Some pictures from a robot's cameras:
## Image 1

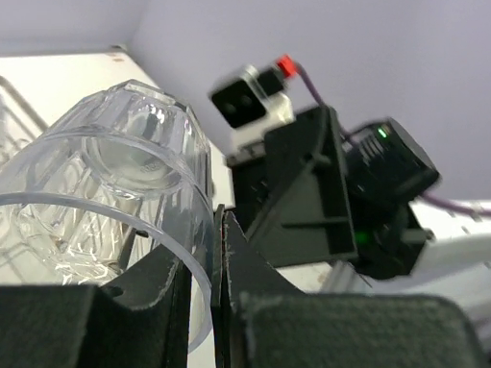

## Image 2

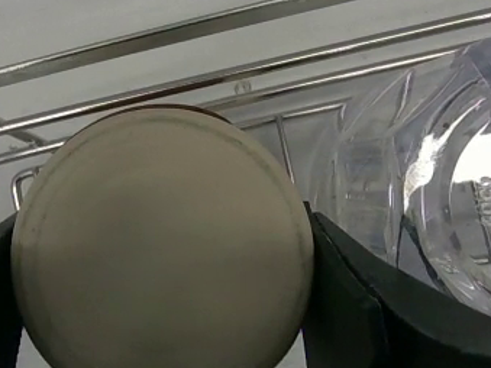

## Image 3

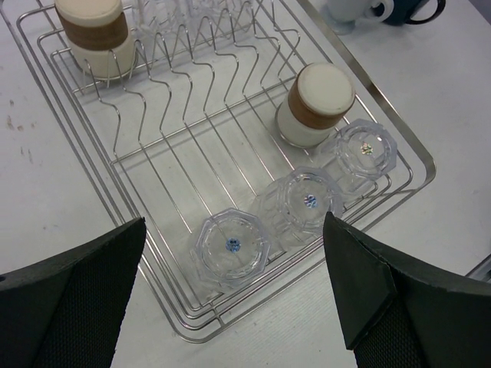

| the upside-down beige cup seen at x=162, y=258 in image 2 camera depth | 4.4 inches |
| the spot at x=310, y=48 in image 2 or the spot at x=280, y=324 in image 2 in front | The spot at x=280, y=324 in image 2 |
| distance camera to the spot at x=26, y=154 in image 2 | 8.9 inches |
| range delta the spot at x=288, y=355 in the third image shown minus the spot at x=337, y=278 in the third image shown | 8.8 inches |
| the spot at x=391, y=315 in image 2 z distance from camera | 3.3 inches |
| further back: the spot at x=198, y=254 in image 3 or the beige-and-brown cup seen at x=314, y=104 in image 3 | The beige-and-brown cup seen at x=314, y=104 in image 3 |
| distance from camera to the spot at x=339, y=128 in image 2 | 8.7 inches |
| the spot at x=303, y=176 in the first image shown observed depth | 8.8 inches |
